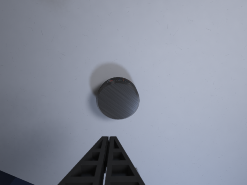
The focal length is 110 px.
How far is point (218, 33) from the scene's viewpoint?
20.0 cm

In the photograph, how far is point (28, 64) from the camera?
21.3cm

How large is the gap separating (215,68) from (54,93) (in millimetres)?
344

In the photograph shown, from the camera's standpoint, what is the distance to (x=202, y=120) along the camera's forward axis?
270 millimetres

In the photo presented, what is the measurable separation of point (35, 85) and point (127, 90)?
0.637 feet

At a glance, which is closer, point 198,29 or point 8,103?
point 198,29

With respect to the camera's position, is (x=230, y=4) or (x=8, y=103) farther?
(x=8, y=103)

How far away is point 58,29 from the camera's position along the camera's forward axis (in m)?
0.192

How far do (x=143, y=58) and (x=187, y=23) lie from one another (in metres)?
0.096

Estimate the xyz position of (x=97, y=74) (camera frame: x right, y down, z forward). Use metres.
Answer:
(-0.053, -0.038, 0.223)

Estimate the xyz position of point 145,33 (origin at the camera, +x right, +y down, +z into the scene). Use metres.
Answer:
(0.040, -0.107, 0.198)

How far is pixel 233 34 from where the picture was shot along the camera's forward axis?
0.662 ft

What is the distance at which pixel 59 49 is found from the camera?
0.204 m

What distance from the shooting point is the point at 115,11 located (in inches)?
7.26

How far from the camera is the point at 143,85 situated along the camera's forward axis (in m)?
0.234

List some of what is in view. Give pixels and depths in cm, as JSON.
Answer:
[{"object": "can", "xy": [117, 98], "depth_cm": 20.5}]

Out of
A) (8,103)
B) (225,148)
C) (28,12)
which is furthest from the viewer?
(225,148)

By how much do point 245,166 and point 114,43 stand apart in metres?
0.527
